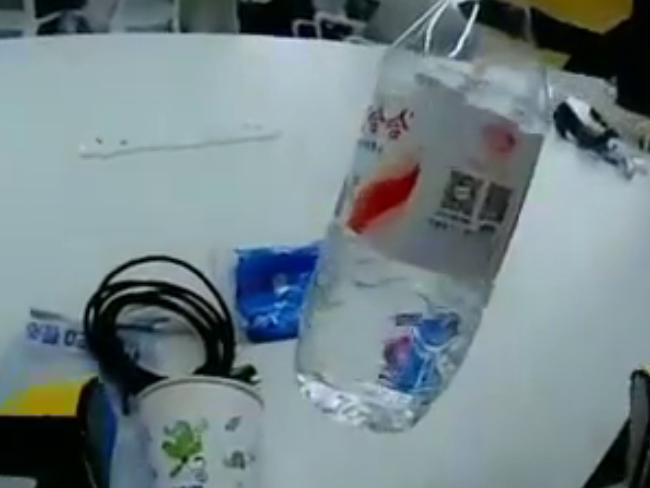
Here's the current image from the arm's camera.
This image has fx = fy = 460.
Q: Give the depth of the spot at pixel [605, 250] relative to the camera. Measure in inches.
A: 24.0in.
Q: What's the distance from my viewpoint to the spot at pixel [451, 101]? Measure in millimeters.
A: 117mm.
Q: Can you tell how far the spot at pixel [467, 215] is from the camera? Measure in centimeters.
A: 12.4cm.
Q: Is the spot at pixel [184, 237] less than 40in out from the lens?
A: Yes.
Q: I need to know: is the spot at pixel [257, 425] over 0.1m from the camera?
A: Yes.
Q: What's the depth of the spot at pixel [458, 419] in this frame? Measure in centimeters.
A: 32.9cm.
